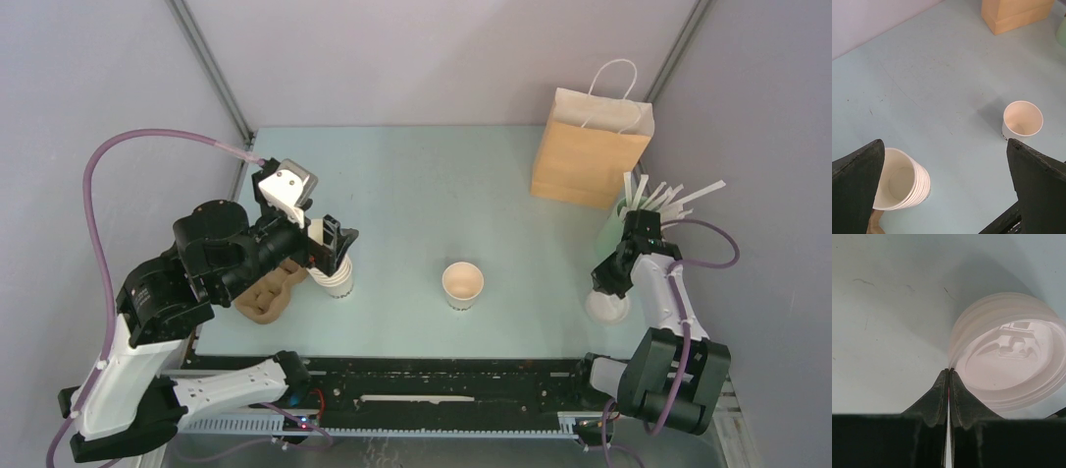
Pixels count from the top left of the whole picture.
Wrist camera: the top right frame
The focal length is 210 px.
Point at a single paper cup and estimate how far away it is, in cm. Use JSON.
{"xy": [1022, 122], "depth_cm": 54.7}
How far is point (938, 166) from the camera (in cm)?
54.9
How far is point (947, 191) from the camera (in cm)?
52.2
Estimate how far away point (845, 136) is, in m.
0.601
